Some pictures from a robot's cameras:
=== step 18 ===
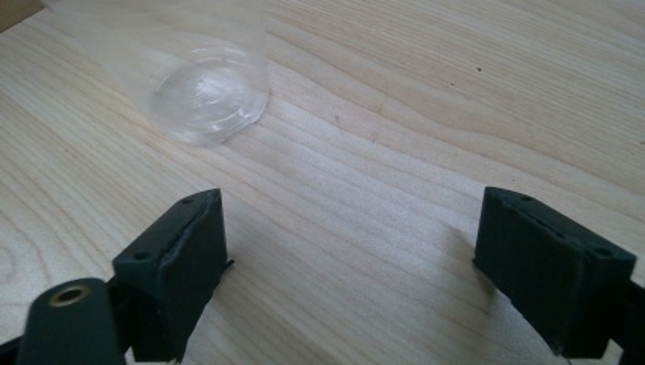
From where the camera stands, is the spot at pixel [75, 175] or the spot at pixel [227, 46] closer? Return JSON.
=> {"value": "spot at pixel [75, 175]"}
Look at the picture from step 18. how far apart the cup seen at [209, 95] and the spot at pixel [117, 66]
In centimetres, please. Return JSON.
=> {"value_cm": 5}
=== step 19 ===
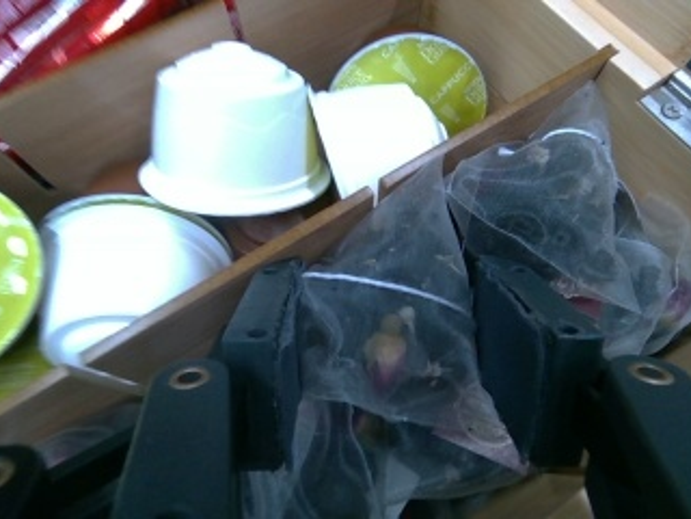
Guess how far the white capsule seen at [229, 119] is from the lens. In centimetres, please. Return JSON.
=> {"value_cm": 11}
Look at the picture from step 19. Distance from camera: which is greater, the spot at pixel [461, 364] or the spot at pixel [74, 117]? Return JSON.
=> {"value": "spot at pixel [74, 117]"}
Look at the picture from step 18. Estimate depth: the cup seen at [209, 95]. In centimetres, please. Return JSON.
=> {"value_cm": 13}
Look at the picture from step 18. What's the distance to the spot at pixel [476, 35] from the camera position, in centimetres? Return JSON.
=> {"value_cm": 15}
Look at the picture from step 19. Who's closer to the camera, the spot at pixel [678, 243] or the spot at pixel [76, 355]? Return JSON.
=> {"value": "spot at pixel [76, 355]"}
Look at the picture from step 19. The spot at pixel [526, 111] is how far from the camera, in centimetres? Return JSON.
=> {"value_cm": 11}
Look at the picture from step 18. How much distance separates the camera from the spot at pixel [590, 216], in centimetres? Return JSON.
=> {"value_cm": 11}
